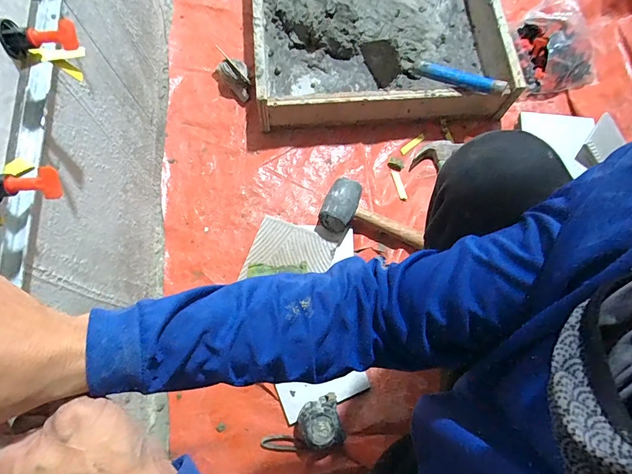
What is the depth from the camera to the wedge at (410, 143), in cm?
77.3
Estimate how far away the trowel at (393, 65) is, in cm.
73.9
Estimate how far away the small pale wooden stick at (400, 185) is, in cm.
74.0
